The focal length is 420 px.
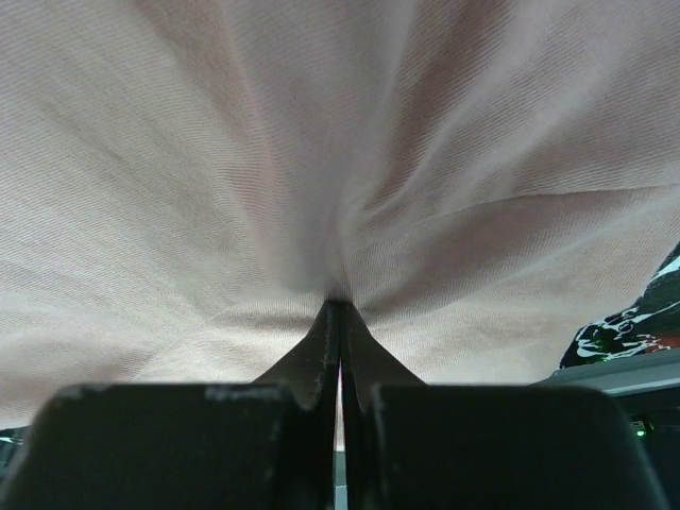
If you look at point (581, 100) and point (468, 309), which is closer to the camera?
point (581, 100)

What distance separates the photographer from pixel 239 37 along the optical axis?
0.075 metres

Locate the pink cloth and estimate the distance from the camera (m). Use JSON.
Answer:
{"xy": [319, 138], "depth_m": 0.091}

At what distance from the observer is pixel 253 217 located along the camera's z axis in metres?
0.109

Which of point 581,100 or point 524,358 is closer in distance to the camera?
point 581,100

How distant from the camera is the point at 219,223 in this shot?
0.372 ft

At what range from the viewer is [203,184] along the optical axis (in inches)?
4.07

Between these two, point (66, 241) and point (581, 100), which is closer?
point (581, 100)

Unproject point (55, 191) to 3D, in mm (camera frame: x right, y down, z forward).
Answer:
(-71, -17, 102)

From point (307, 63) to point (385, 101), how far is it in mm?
18

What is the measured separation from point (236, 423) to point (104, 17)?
0.254 ft

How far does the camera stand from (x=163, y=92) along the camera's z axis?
0.085m

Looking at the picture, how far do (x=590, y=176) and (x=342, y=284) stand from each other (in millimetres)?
72

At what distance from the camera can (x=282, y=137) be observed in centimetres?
9.0

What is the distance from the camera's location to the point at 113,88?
0.084 m

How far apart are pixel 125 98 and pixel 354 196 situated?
0.054 meters

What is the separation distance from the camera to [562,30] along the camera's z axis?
0.075 meters

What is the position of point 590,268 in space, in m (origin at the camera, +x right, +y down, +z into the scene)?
(0.075, 0.003, 0.126)
